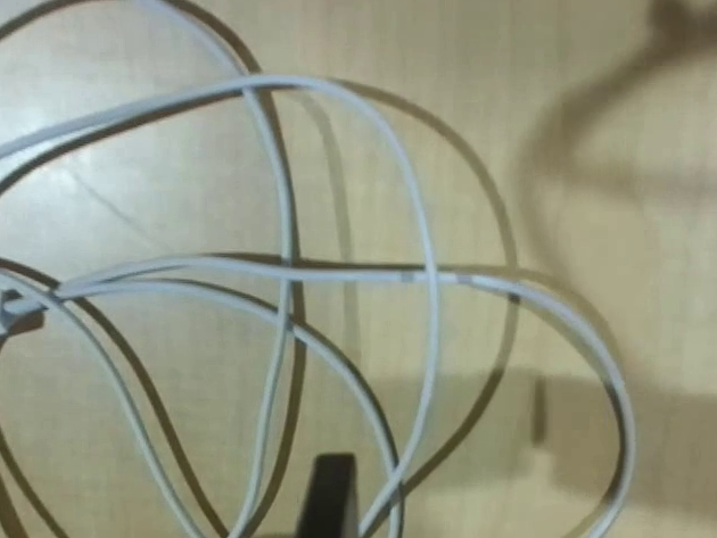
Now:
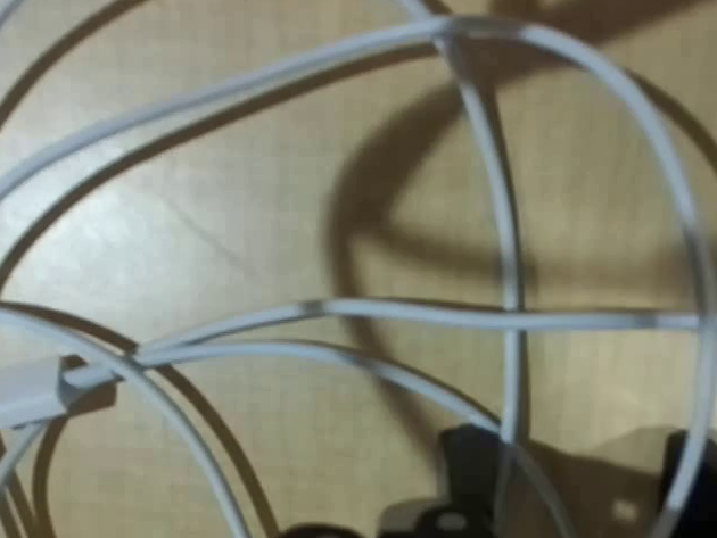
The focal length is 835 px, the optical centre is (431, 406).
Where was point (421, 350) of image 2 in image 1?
[264, 287]
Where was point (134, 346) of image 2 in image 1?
[57, 284]
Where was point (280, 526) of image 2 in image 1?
[170, 415]
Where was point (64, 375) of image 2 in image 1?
[4, 305]
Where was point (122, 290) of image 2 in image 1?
[46, 243]
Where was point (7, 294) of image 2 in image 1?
out of view
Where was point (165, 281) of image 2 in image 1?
[77, 237]
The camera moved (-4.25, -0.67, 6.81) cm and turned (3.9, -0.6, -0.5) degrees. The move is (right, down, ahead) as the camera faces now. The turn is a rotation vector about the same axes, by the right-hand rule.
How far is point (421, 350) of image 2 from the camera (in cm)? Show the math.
Match in image 1: (264, 287)
Lens distortion: small
With the camera's turn undone = (264, 287) rotated by (-3.9, 0.6, 0.5) degrees = (275, 343)
Disparity in x = 275 - 421 = -146 px
Pixels from centre = 275 - 431 = -156 px
Depth = (focal length * move right - pixels from centre * move ahead) / disparity = (835 * (-4.25) - (-156) * 6.81) / (-146) = (-3548.75 - (-1062.36)) / (-146) = -2486.39 / (-146) = 17.0 cm
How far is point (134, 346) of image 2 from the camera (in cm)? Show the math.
Match in image 1: (57, 284)
Lens distortion: small
With the camera's turn undone = (57, 284) rotated by (-3.9, 0.6, 0.5) degrees = (71, 339)
Disparity in x = 71 - 134 = -63 px
Pixels from centre = 71 - 431 = -360 px
Depth = (focal length * move right - pixels from centre * move ahead) / disparity = (835 * (-4.25) - (-360) * 6.81) / (-63) = (-3548.75 - (-2451.6)) / (-63) = -1097.15 / (-63) = 17.4 cm
